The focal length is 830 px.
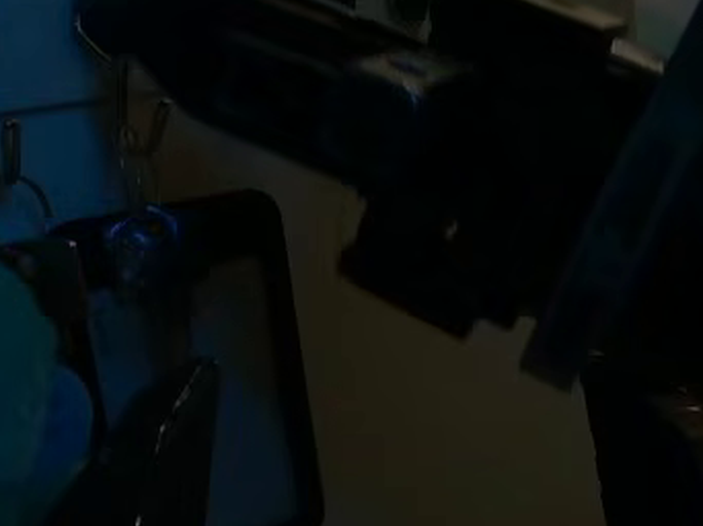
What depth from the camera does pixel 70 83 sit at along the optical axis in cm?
17.6

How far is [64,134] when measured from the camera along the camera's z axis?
174mm

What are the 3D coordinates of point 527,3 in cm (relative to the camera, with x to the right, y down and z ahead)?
(2.8, -4.2, 13.4)

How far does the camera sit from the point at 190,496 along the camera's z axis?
0.306 feet

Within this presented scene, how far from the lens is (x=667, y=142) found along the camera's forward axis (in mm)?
111

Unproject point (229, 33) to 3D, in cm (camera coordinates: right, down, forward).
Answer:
(-2.0, -3.8, 13.8)

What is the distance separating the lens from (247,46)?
137 mm

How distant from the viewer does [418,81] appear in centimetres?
12.4

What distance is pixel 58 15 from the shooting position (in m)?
0.17

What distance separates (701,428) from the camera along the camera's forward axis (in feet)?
0.28

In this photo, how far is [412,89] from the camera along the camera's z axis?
0.12m

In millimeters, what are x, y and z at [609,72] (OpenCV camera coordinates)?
(39, -29, 127)
